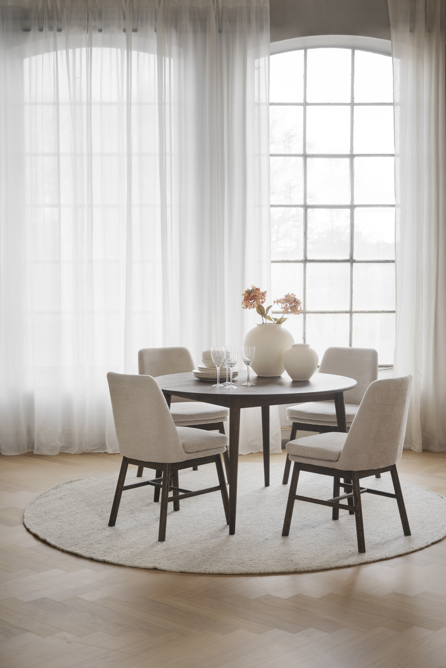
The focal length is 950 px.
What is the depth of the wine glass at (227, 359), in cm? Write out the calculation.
Endpoints: (228, 346), (228, 387)
True size ≈ 23.4 cm
Size in the image = 387 − 346 = 41 px
Depth = focal length × true size ÷ size in the image = 950 × 23.4 ÷ 41 = 542.2 cm
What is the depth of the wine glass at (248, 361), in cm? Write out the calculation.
Endpoints: (248, 346), (248, 386)
True size ≈ 21.9 cm
Size in the image = 386 − 346 = 40 px
Depth = focal length × true size ÷ size in the image = 950 × 21.9 ÷ 40 = 520.1 cm
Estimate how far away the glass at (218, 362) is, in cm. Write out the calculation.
Endpoints: (217, 346), (219, 387)
True size ≈ 23.0 cm
Size in the image = √((219 − 217)² + (387 − 346)²) = 41 px
Depth = focal length × true size ÷ size in the image = 950 × 23.0 ÷ 41 = 532.9 cm
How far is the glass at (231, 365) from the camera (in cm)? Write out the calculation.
Endpoints: (232, 346), (232, 388)
True size ≈ 22.3 cm
Size in the image = 388 − 346 = 42 px
Depth = focal length × true size ÷ size in the image = 950 × 22.3 ÷ 42 = 504.4 cm
